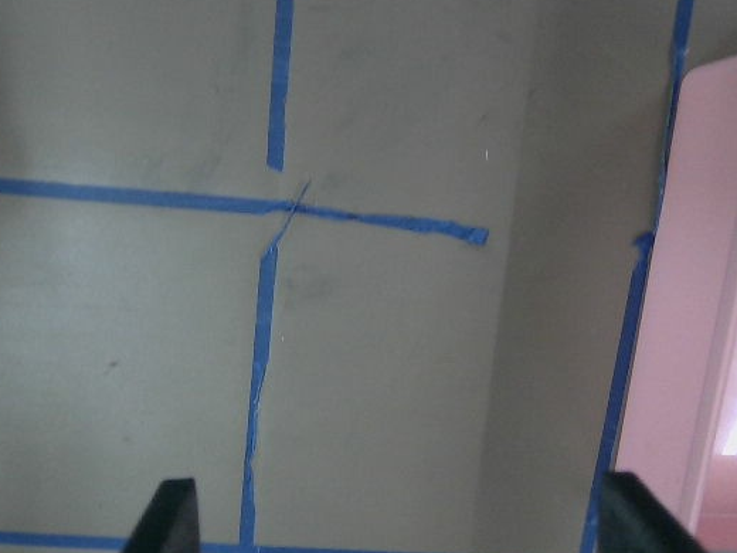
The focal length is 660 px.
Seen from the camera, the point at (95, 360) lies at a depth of 0.409 m.
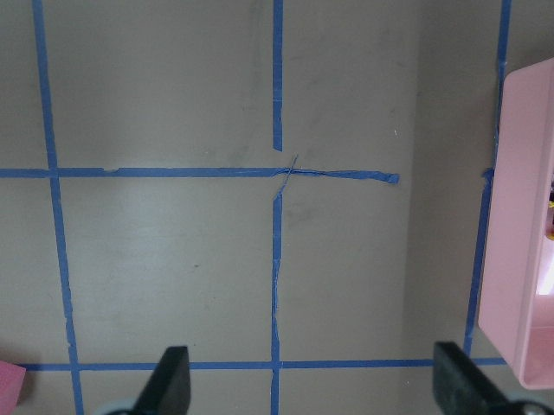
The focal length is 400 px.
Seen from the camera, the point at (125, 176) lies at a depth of 0.436 m.
